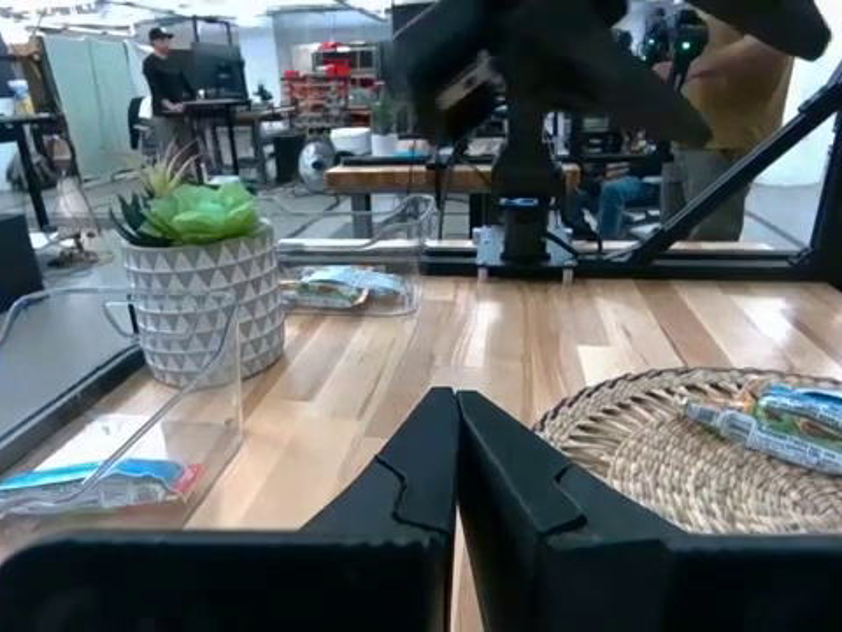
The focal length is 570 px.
Do we move right or left to line up with the potted plant at (199, 239)?
Answer:
Confirmed: left.
Report the distance the potted plant at (199, 239) lies ahead of the fingertips along the gripper's heading. [centimeters]
Answer:
35.8 centimeters.
